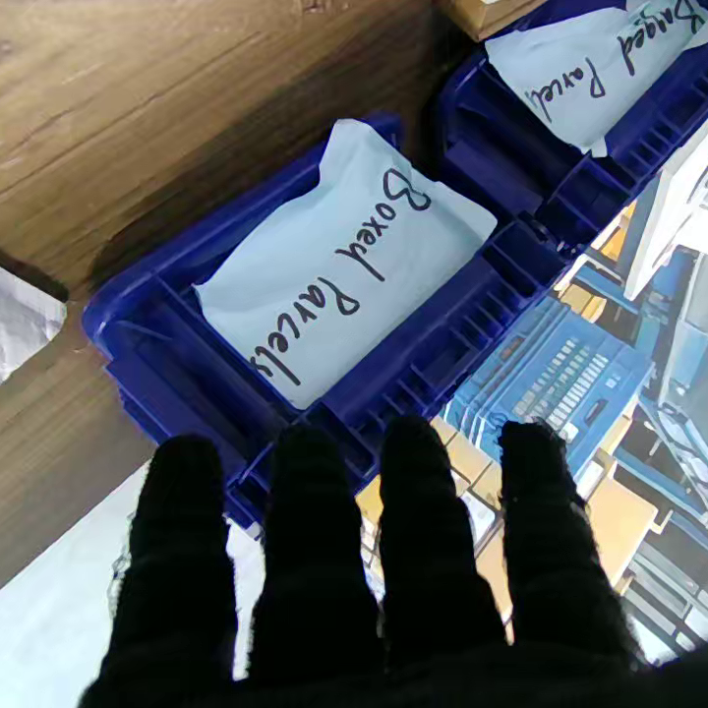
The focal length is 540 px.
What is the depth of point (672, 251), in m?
0.626
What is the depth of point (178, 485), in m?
0.101
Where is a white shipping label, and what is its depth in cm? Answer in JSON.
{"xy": [363, 244], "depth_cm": 26.4}
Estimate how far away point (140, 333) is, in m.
0.228
